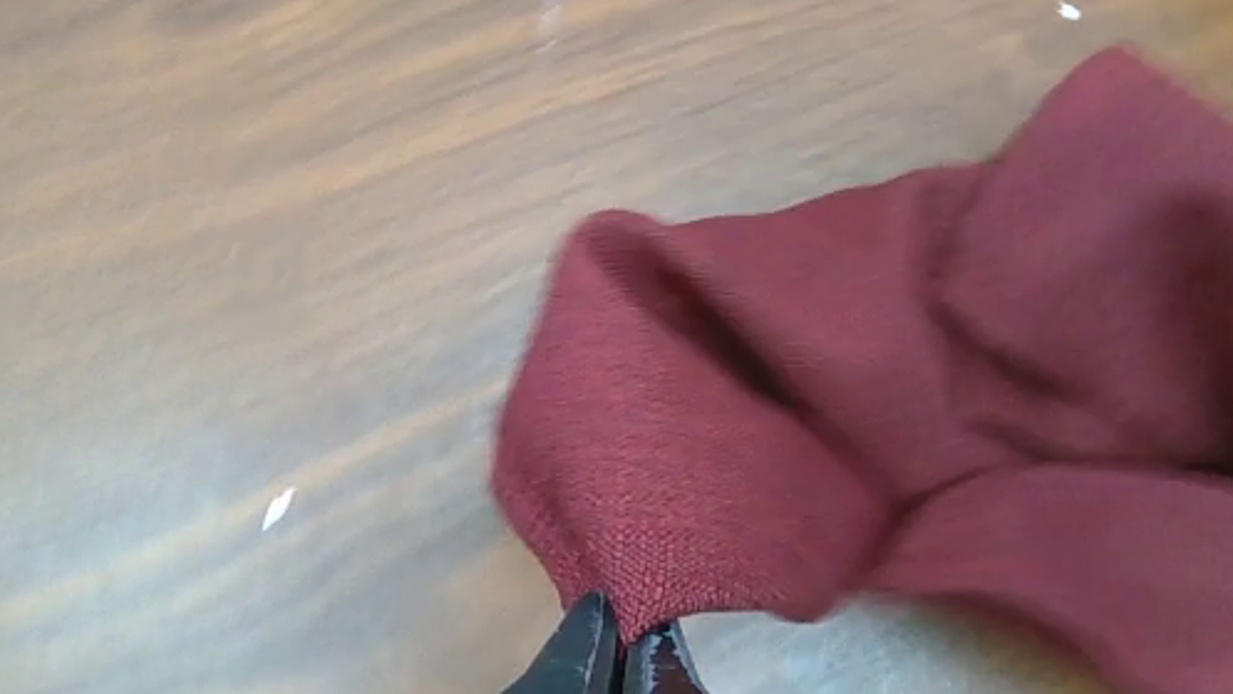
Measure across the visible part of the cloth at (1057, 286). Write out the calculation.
True size ≈ 13.9 cm
Opposite edges: (983, 606), (1112, 53)
Apparent size = √((1112 - 983)² + (606 - 53)²) = 568 px
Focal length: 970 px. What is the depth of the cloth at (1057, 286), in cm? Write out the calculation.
Depth = focal length · true size / apparent size = 970 · 13.9 / 568 = 23.7 cm
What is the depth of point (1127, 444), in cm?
24.6
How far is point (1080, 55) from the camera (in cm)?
30.2
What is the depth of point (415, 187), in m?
0.261
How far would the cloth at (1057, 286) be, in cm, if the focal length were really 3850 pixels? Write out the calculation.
Depth = focal length · true size / apparent size = 3850 · 13.9 / 568 = 94.2 cm
